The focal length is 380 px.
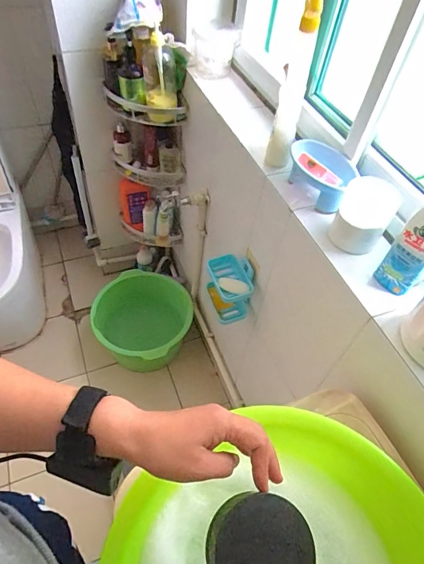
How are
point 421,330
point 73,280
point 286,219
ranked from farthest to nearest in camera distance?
1. point 73,280
2. point 286,219
3. point 421,330

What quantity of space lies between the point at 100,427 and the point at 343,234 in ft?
1.62

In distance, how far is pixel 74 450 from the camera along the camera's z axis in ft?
1.18

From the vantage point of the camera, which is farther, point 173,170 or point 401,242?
point 173,170

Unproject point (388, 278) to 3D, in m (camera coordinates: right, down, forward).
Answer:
(0.274, -0.005, 0.599)

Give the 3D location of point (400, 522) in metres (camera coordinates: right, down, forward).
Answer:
(0.217, 0.278, 0.444)

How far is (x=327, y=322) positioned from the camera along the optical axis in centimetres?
133.6

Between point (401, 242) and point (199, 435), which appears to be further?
point (401, 242)

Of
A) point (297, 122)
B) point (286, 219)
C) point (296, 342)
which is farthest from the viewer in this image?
point (296, 342)

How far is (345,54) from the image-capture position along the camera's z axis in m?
0.76

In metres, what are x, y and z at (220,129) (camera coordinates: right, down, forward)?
(0.025, -0.444, 1.120)

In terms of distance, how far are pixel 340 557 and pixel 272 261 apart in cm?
94.4

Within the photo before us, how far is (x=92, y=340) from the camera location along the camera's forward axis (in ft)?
5.28

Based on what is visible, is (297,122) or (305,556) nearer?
(305,556)

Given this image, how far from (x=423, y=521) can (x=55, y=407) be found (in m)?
0.42

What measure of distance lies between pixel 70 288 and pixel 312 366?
1141 millimetres

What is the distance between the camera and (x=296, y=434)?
0.49 metres

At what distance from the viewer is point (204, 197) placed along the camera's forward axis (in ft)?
3.53

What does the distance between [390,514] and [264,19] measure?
103.9 cm

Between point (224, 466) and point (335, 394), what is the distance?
336 millimetres

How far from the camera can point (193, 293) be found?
4.839 ft

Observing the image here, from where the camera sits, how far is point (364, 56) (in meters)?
0.78

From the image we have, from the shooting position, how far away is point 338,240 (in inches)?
26.25
